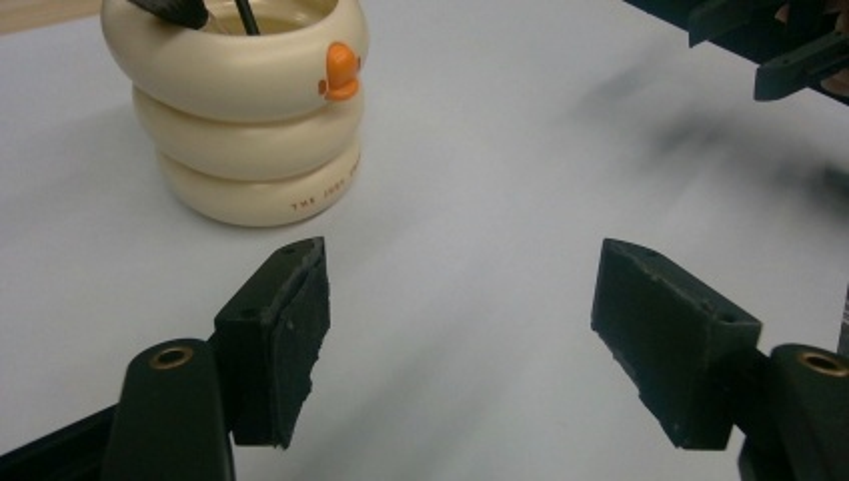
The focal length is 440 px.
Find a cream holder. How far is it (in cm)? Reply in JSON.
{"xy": [249, 101], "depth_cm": 15.8}
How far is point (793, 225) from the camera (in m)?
0.305
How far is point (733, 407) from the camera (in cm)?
7.0
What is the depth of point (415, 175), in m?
0.267
